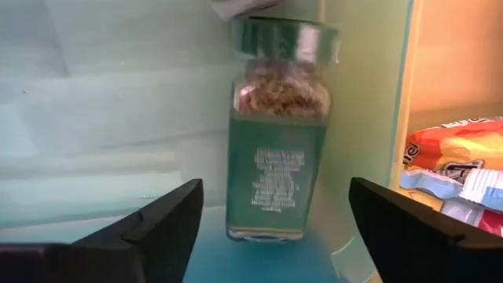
> Alignment to the green-lidded jar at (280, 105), two components please: lateral and vertical.
Right 0.1 cm, up 3.4 cm.
> How far ahead of the fingertips, in the direction they point, is the green-lidded jar?
0.8 cm.
